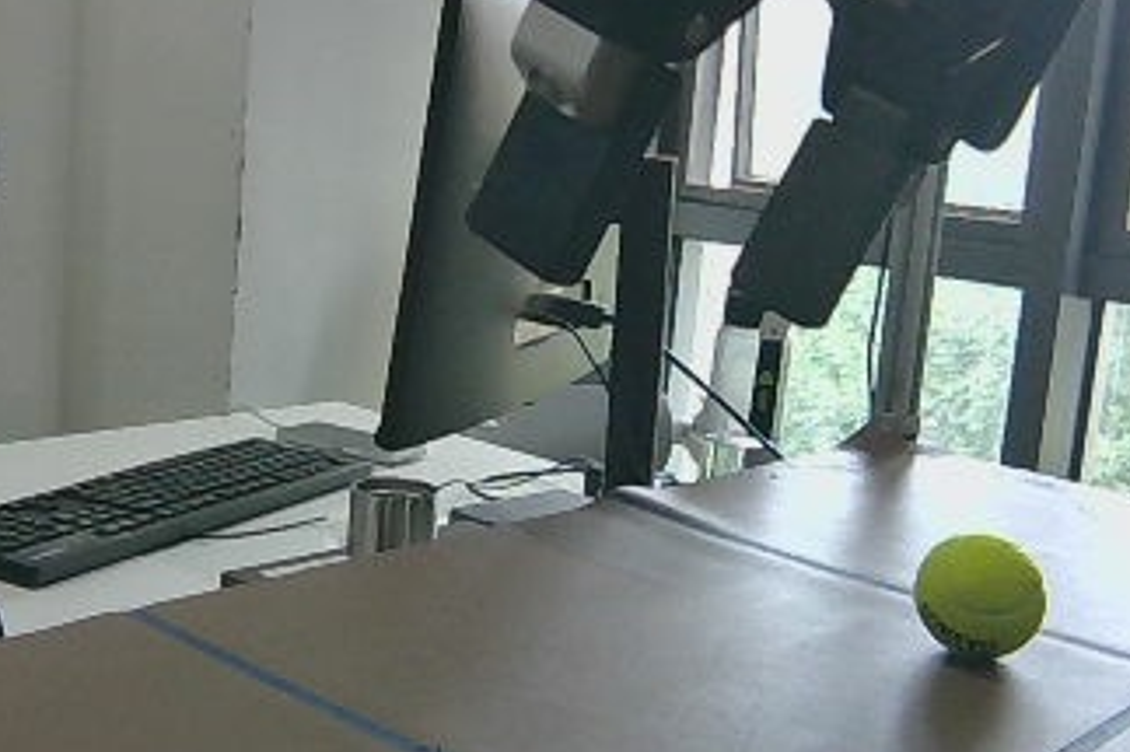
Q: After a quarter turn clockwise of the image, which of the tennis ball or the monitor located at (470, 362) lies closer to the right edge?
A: The monitor
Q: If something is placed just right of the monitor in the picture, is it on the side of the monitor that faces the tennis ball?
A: Yes
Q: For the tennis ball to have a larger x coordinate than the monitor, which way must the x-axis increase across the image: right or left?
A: Right
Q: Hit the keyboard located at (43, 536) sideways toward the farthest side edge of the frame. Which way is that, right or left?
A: Right
